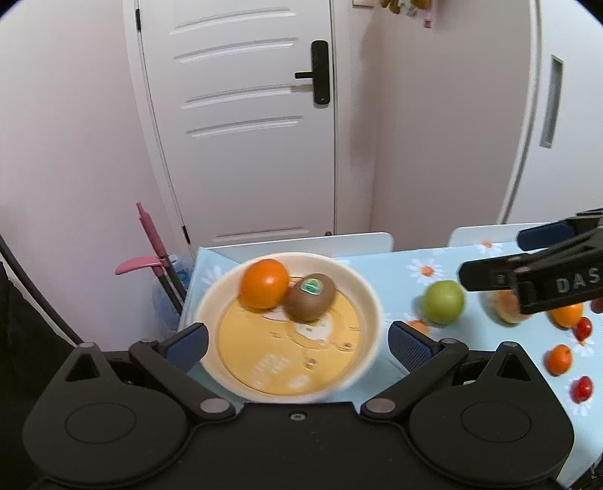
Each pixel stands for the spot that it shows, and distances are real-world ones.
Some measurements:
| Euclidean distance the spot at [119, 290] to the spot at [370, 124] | 46.7 inches |
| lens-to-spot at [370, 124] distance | 43.0 inches |
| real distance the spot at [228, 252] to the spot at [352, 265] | 6.9 inches |
